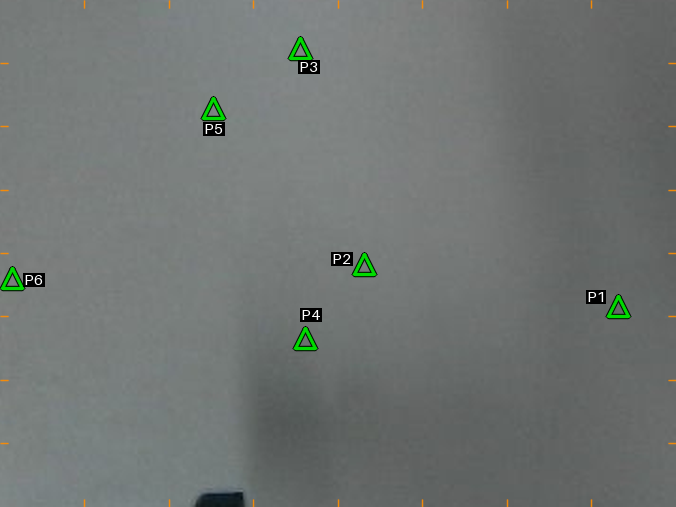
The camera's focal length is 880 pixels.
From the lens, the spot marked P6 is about 26.2 cm away.
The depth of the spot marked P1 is 23.7 cm.
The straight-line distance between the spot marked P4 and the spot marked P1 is 8.7 cm.
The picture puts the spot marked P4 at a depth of 24.6 cm.
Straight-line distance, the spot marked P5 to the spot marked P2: 6.8 cm.
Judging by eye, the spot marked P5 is 26.8 cm from the camera.
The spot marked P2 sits 25.0 cm from the camera.
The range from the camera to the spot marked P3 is 27.0 cm.
